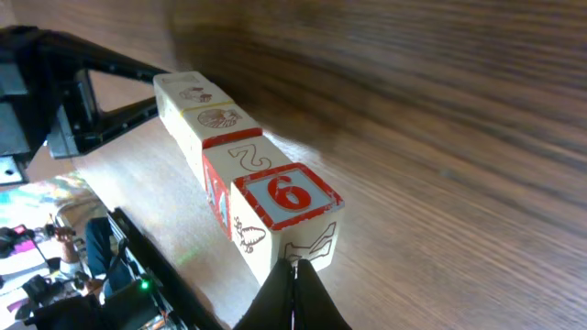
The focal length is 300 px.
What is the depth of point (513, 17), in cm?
8.2
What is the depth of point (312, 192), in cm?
10.2
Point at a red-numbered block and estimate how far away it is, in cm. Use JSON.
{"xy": [286, 205], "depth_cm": 9.5}
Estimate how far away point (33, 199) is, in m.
2.125
